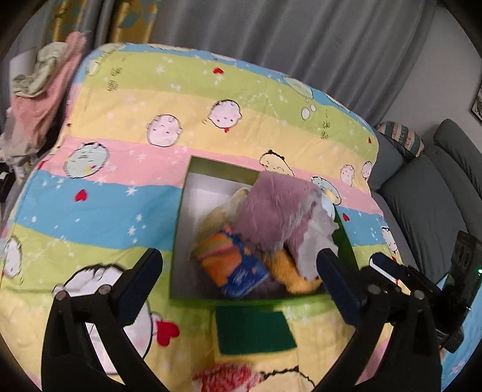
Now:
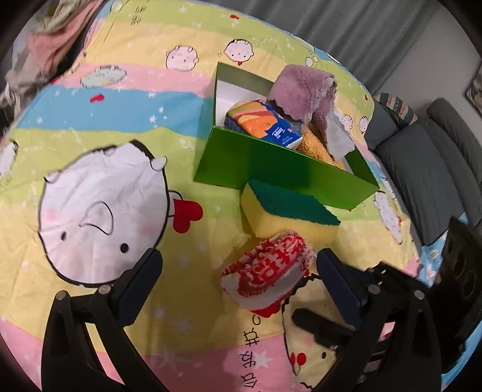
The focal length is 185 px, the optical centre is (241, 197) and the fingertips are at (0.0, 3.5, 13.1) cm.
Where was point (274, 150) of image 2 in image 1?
[231, 306]
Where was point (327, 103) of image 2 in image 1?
[303, 228]
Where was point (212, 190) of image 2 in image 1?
[187, 312]
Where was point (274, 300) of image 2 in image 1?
out of view
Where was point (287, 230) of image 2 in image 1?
[240, 360]
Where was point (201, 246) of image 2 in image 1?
[179, 357]
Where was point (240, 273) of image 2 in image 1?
[203, 383]
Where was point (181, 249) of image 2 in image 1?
[164, 359]
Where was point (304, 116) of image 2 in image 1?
[274, 246]
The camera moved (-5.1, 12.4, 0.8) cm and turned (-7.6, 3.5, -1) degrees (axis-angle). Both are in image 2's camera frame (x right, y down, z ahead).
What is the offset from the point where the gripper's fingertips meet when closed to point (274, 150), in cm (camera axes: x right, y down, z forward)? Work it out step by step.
In image 1: (231, 306)
Lens distortion: too large to triangulate
Depth: about 15.9 cm
Right of the camera: about 2.9 cm
Down from the camera: about -4.2 cm
Offset = (right, down, depth) - fingertips = (2.9, -4.2, 15.9) - (0.0, 3.5, 13.1) = (2.9, -7.7, 2.8) cm
If I closed now, would that point be between the fingertips? no
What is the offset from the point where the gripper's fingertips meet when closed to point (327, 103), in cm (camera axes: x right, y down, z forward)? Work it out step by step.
In image 1: (303, 228)
Lens distortion: too large to triangulate
Depth: about 18.9 cm
Right of the camera: about 10.6 cm
Down from the camera: about -11.5 cm
Offset = (right, down, depth) - fingertips = (10.6, -11.5, 18.9) - (0.0, 3.5, 13.1) = (10.6, -15.0, 5.8) cm
If I closed now, would that point be between the fingertips? no
